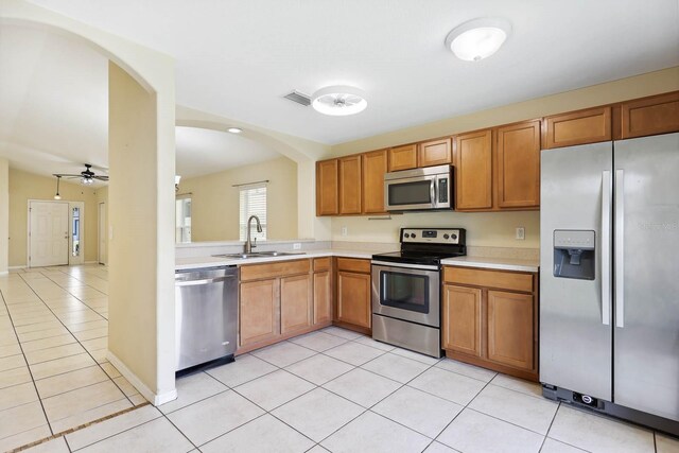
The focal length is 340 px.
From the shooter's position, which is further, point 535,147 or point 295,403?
point 535,147

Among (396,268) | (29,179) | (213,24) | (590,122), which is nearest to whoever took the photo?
(213,24)

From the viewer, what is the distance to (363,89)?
9.55 ft

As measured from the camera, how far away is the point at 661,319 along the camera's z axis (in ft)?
6.40

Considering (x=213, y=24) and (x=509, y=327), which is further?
(x=509, y=327)

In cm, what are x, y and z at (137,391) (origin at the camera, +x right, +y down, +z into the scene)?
(-149, 122, 248)

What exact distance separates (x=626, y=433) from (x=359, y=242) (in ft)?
10.1

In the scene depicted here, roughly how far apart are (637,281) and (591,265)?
0.24 metres

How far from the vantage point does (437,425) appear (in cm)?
205

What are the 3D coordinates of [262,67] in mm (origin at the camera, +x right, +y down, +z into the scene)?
(-577, -1194, 2523)

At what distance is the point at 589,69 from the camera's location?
250 cm

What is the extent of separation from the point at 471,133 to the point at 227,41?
223cm

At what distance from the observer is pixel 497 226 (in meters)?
3.31

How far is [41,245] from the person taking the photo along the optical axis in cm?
961

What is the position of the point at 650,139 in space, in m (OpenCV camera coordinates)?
(1.85, -0.52, 2.00)

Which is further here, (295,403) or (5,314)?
(5,314)

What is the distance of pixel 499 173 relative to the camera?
3006mm

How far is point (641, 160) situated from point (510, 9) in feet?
3.94

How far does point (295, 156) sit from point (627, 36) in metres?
3.45

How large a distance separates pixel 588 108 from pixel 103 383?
427 cm

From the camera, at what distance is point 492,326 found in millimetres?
2775

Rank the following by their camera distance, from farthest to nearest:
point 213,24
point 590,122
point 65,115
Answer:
1. point 65,115
2. point 590,122
3. point 213,24

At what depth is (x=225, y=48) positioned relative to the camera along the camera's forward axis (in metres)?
2.26
